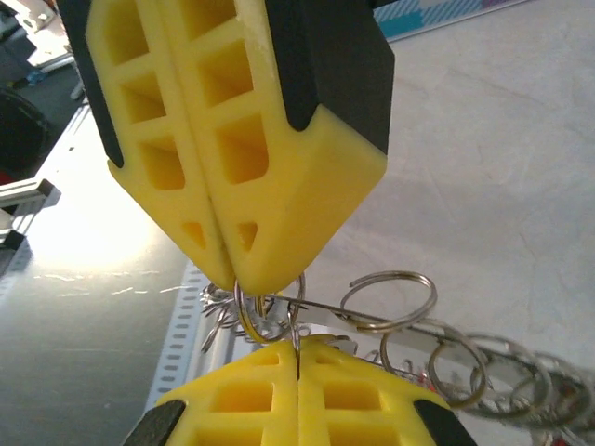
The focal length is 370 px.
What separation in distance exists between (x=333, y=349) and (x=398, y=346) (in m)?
0.245

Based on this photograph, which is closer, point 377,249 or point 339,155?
point 339,155

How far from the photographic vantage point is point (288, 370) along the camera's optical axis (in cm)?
7.4

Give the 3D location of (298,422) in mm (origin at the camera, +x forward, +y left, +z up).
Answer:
(58, -1, -32)

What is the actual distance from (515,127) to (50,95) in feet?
13.955

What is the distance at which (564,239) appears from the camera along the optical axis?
0.299 metres

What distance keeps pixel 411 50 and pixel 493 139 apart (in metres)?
0.206

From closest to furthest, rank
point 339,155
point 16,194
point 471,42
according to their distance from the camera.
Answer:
point 339,155 < point 471,42 < point 16,194

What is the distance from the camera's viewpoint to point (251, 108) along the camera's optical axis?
0.058m

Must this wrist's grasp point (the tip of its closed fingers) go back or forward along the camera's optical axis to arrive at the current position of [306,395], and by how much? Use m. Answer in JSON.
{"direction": "back", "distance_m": 0.028}

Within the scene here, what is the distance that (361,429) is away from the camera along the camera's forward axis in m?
0.058

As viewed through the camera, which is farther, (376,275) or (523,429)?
(376,275)

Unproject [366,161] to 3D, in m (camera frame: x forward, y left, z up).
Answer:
(0.068, -0.014, 0.012)

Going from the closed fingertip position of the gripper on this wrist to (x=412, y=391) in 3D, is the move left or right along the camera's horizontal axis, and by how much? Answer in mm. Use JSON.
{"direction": "right", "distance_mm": 20}

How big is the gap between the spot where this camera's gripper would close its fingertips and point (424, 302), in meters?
0.249

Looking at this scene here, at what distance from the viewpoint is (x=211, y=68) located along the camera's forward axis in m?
0.061

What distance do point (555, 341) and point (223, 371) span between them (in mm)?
286

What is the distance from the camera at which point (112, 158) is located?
0.076m

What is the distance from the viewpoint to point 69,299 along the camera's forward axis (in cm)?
49.8

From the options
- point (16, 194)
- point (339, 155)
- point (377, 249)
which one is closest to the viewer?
point (339, 155)

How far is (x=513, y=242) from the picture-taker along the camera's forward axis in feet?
1.028

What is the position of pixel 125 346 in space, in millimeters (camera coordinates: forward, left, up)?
(416, 192, -140)

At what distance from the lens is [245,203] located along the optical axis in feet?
0.210

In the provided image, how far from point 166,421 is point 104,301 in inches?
18.58

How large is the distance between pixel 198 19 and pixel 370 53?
0.035 m

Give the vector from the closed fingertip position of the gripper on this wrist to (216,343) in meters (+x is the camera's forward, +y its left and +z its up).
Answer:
(0.280, 0.080, -0.087)

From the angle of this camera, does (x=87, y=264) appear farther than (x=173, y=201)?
Yes
